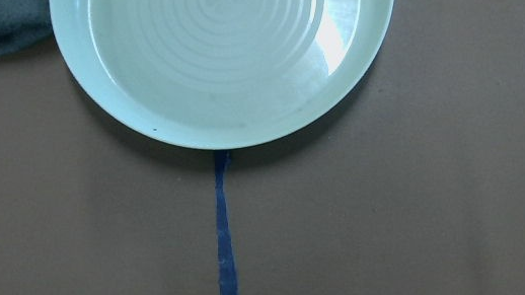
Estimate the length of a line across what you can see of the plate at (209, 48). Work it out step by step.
Physical span ≈ 17.2 cm
Opposite edges: (60, 48), (378, 48)
Span in the image = 378 - 60 = 318 px
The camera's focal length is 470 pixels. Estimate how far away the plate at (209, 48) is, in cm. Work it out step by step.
Distance = focal length * physical span / span in the image = 470 * 17.2 / 318 = 25.4 cm
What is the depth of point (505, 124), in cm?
25.6
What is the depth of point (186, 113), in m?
0.259
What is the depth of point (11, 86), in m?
0.270
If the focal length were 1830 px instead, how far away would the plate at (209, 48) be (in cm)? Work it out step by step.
Distance = focal length * physical span / span in the image = 1830 * 17.2 / 318 = 99.0 cm
